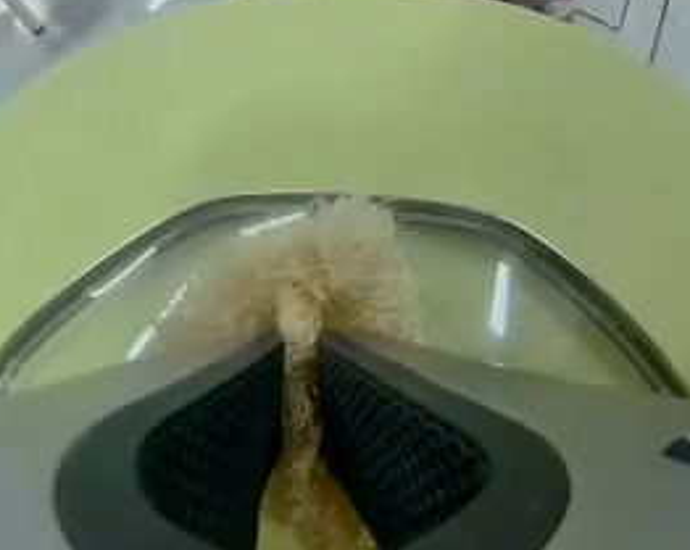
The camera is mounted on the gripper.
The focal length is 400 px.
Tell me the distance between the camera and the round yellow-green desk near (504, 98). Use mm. 179 mm
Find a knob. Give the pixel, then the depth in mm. Can't see any knob
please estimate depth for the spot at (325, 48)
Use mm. 187 mm
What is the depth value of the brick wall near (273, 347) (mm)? Can't see any brick wall
